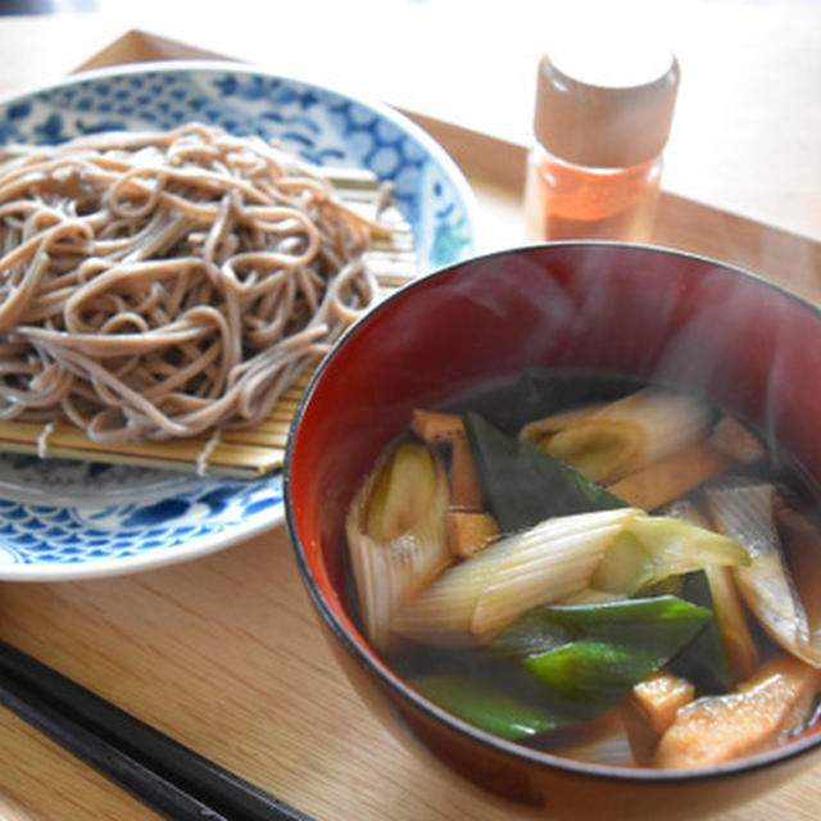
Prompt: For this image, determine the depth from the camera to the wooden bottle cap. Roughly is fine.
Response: Around 0.34m

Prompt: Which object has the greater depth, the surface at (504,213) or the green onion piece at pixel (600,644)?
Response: The surface at (504,213)

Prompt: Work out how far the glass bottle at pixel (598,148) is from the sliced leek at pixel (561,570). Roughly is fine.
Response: Around 0.12m

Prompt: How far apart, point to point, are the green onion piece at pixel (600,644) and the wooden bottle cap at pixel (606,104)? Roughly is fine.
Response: Around 0.14m

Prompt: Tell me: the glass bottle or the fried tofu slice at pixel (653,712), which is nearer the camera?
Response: The fried tofu slice

